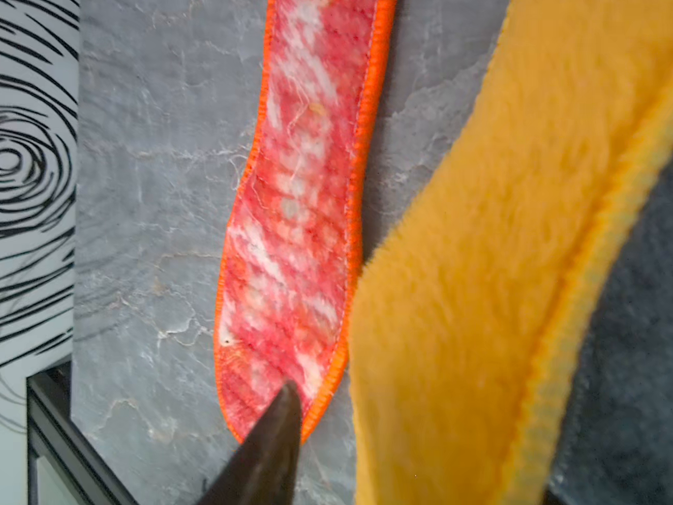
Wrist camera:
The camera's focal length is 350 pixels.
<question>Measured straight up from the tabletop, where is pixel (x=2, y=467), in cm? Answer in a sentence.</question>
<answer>Its height is 1.9 centimeters.</answer>
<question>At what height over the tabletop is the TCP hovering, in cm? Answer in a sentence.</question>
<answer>I'd estimate 3.2 centimeters.</answer>
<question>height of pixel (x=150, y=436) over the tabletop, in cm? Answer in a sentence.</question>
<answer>It's 0.0 centimeters up.</answer>
